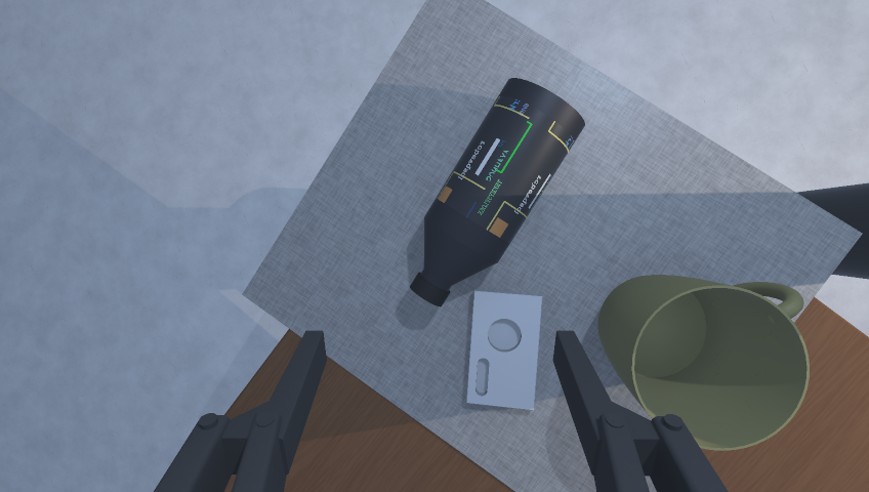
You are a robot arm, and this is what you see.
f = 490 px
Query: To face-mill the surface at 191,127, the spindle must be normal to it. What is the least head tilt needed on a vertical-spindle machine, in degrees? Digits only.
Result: 0
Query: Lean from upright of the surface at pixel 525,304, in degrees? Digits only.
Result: 90
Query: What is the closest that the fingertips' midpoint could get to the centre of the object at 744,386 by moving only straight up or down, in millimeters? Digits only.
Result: 150
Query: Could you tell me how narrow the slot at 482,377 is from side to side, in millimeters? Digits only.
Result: 10
